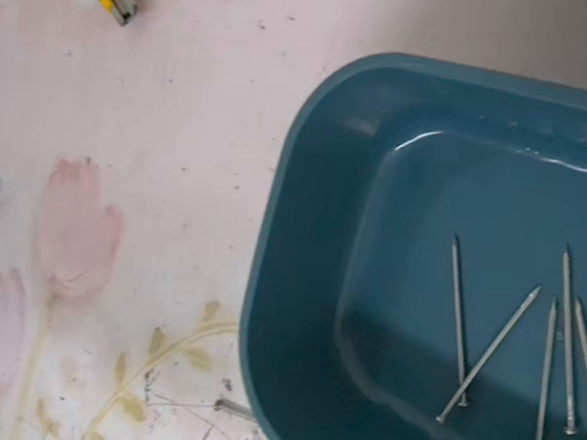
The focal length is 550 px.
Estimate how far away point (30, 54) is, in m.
0.468
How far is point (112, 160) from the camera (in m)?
0.409
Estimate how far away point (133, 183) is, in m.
0.396
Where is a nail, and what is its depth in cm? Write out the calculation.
Position in the image: (536, 286)
Endpoints: (437, 421), (538, 286)
Size in pixels = √((538 − 437)² + (421 − 286)²) = 169 px
True size ≈ 7.6 cm
Distance = focal length × true size / size in pixels = 550 × 7.6 / 169 = 24.7 cm
